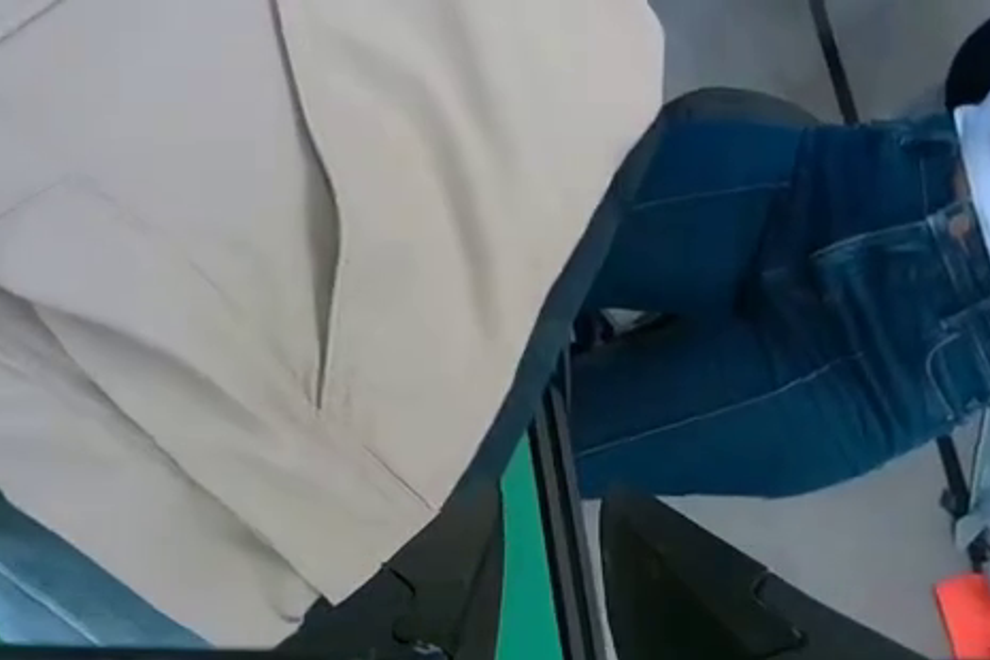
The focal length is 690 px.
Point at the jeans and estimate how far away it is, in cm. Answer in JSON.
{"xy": [797, 243], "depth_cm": 68.6}
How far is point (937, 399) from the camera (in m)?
0.65
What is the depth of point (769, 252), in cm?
70.1
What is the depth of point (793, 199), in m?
0.69
